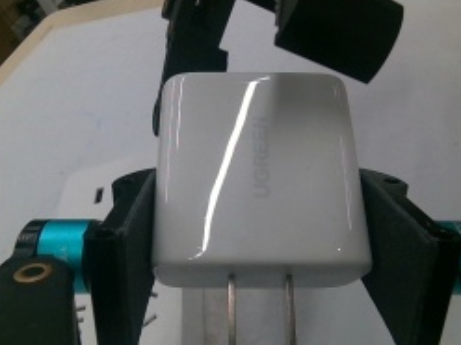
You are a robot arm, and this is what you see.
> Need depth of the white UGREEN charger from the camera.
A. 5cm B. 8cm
B.
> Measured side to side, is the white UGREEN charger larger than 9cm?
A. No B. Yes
A.
